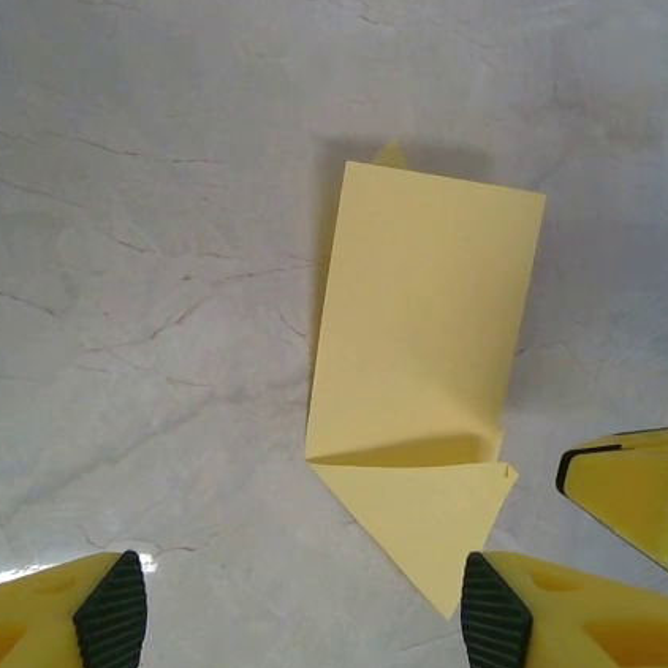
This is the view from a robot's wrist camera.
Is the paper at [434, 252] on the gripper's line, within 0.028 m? no
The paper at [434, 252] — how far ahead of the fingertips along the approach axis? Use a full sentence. Counting only the direction the gripper points, the paper at [434, 252] is ahead of the jaw tips by 0.152 m.
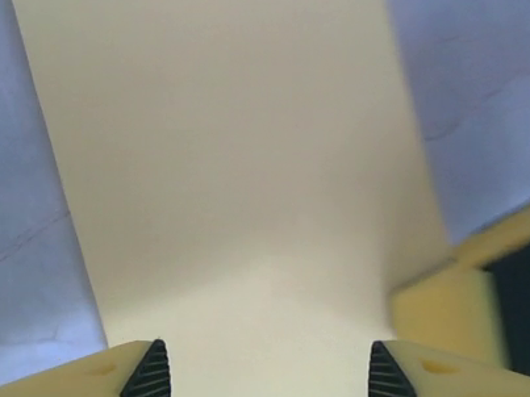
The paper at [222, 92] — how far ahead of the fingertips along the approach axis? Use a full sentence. Counting only the direction the gripper points, the paper at [222, 92] is ahead of the jaw tips by 0.073 m.
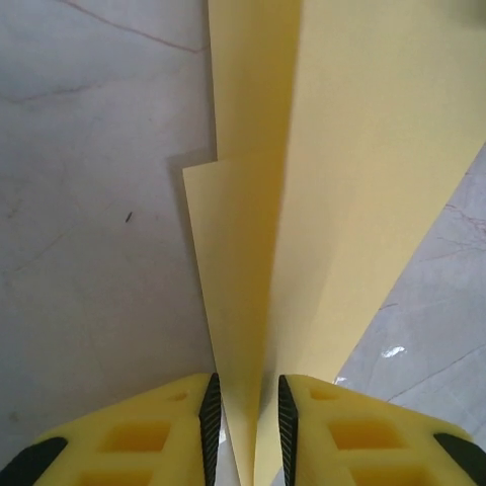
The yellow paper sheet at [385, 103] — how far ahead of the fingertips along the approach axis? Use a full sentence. Counting only the direction the gripper points, the yellow paper sheet at [385, 103] is ahead of the jaw tips by 0.041 m.
